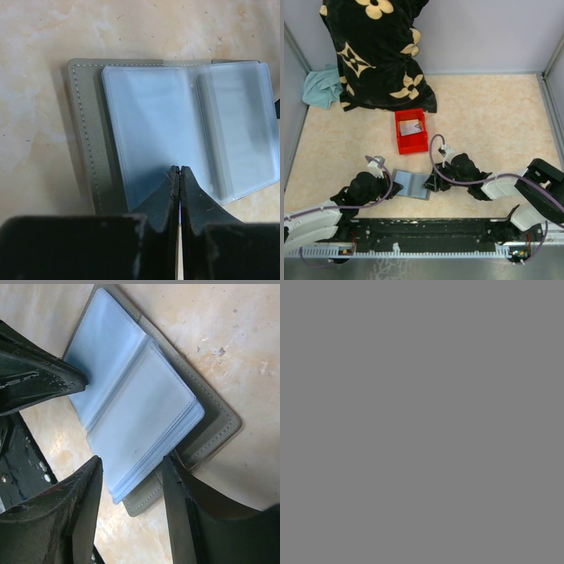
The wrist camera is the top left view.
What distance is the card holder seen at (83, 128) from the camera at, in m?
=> I'd estimate 0.138 m.
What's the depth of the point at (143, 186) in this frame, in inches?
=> Maybe 5.6 in.
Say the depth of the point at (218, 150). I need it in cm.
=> It's 16.2 cm away.
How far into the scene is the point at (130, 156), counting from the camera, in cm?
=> Looks like 14.0 cm.
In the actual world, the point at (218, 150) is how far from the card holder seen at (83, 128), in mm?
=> My estimate is 86 mm.
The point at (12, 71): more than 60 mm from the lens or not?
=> yes
